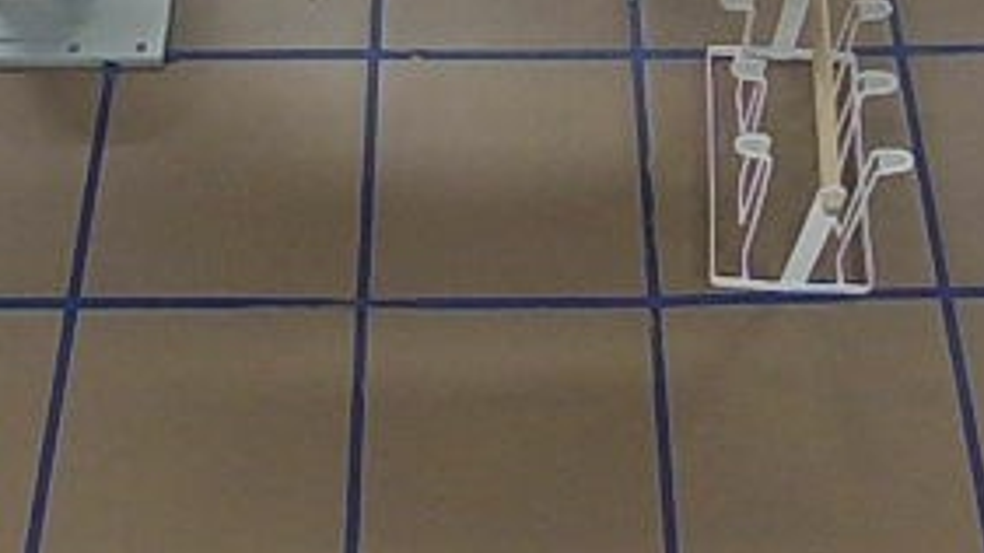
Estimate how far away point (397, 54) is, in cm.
118.2
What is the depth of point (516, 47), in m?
1.180
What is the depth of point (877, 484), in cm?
98.4
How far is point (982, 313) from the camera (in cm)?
105.1
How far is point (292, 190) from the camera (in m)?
1.115
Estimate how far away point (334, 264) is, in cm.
108.0
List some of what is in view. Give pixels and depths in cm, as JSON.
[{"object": "white wire cup rack", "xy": [793, 173], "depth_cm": 110.9}]
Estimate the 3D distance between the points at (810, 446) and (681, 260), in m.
0.179
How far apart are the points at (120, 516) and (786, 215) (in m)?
0.585
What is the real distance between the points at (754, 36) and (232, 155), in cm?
48.1
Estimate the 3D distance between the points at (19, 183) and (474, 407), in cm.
44.3
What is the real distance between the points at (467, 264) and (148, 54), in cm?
35.8
